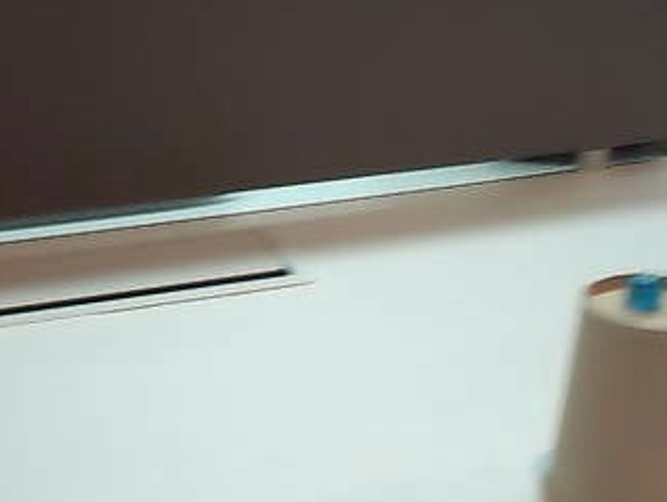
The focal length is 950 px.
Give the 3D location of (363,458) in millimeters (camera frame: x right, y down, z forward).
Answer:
(14, 94, 429)

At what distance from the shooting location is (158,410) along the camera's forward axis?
470 millimetres

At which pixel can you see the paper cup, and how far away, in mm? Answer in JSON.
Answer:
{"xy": [640, 416], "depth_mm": 352}

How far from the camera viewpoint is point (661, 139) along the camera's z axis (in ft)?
2.763

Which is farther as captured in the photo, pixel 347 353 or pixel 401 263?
pixel 401 263

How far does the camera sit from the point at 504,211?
0.744 meters

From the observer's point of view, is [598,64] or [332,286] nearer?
[332,286]

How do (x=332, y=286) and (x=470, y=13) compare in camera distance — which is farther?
(x=470, y=13)

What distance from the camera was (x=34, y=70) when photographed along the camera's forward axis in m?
0.641

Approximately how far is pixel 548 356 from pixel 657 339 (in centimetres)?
18.0

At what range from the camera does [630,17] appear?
0.783m

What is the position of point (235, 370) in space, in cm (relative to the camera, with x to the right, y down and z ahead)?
(-5.3, 6.4, 50.8)

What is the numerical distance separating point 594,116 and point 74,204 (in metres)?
0.428

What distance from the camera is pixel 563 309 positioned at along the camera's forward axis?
0.576 meters

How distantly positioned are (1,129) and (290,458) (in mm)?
352

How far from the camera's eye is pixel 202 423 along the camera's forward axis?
0.457 metres

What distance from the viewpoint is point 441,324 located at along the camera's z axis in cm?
55.9

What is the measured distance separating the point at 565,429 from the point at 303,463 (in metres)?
0.117
